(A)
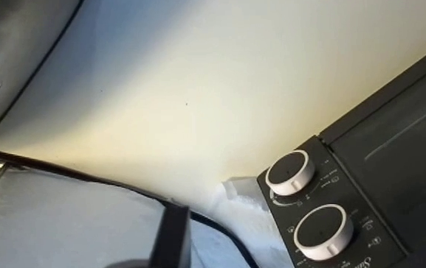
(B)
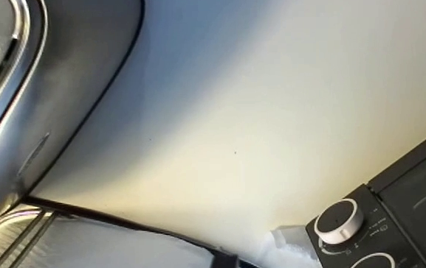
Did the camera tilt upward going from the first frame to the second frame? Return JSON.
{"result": "yes"}
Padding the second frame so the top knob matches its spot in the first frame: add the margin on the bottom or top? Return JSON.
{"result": "bottom"}
